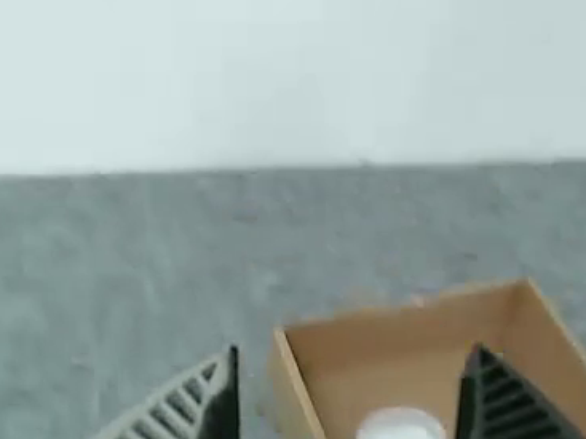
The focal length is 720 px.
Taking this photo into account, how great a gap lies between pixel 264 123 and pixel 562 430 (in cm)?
47.7

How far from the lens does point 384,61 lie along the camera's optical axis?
53.3 centimetres

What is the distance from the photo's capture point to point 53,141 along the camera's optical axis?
0.539 meters

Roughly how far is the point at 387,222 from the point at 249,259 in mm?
105

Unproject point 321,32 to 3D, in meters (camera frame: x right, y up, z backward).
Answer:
(0.020, 0.129, -0.507)

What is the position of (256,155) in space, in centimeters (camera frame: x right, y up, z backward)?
(-2.9, 5.0, -56.9)

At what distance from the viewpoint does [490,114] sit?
581mm

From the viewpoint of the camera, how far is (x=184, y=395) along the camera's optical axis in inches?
4.33

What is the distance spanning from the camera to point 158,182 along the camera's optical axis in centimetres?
51.8

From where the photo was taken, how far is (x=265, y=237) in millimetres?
493

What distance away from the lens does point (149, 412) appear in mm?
106

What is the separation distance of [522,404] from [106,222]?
0.413 m

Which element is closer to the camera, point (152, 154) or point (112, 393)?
point (112, 393)

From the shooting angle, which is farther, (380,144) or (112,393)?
(380,144)

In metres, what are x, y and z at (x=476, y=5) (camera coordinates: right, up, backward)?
(0.129, 0.150, -0.511)

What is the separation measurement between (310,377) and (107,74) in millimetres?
261

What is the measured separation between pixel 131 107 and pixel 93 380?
0.217m

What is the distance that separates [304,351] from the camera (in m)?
0.379

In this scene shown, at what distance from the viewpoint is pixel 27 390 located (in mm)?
389

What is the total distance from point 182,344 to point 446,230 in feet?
0.677
